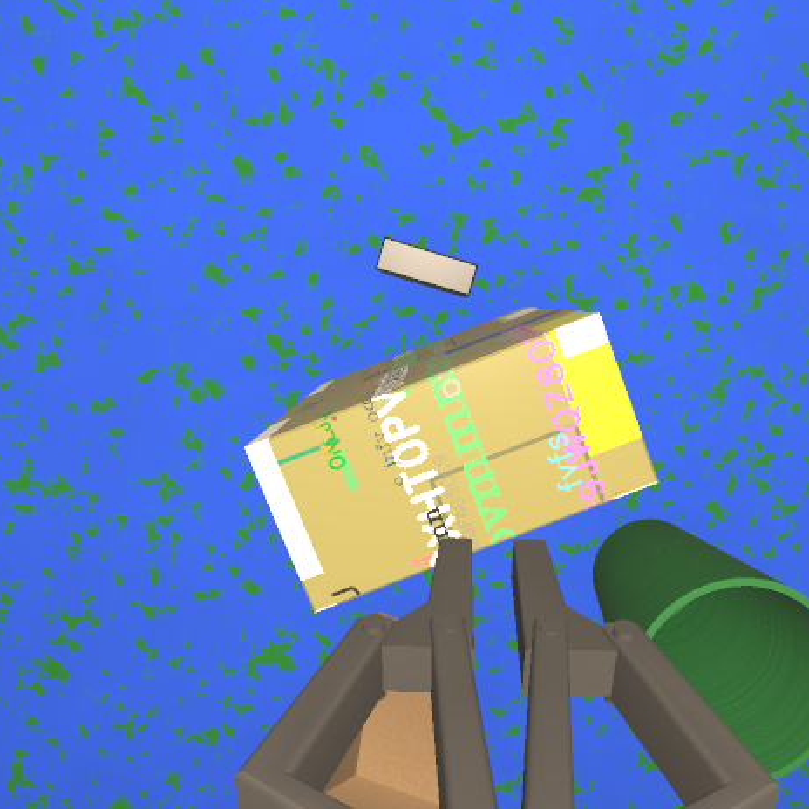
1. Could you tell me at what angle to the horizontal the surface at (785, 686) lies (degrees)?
84
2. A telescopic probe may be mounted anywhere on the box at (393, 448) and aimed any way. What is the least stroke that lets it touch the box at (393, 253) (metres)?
0.015
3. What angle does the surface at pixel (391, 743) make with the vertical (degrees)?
0
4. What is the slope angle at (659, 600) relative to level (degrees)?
85
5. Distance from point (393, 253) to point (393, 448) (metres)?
0.117
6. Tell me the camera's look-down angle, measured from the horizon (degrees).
82
